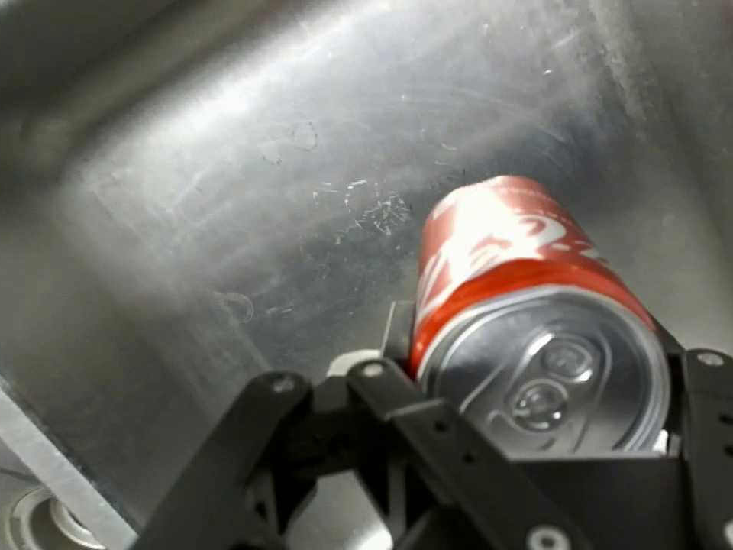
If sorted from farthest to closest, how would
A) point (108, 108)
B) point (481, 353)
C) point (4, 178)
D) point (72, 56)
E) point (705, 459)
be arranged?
point (108, 108) > point (4, 178) > point (72, 56) > point (481, 353) > point (705, 459)

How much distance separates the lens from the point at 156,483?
0.339m

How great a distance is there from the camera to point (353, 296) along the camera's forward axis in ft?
1.257

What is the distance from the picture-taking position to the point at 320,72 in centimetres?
32.9

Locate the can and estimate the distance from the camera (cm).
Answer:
(530, 313), 12.4 cm

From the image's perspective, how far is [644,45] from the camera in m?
0.292

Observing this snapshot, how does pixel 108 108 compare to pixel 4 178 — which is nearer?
pixel 4 178

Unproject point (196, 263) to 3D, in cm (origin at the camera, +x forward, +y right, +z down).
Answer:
(38.4, -11.3, -0.8)

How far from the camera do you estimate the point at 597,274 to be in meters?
0.125

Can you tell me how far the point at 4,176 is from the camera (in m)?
0.323

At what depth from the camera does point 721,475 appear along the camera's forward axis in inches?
3.03

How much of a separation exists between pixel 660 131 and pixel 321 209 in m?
0.210

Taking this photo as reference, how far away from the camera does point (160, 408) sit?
0.368 m

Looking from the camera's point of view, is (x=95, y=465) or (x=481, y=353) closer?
(x=481, y=353)

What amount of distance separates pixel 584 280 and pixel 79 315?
12.20 inches

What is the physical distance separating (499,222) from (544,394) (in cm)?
4.8

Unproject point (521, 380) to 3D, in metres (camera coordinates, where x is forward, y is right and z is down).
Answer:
(0.130, 0.037, 0.025)

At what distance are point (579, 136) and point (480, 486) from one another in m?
0.291
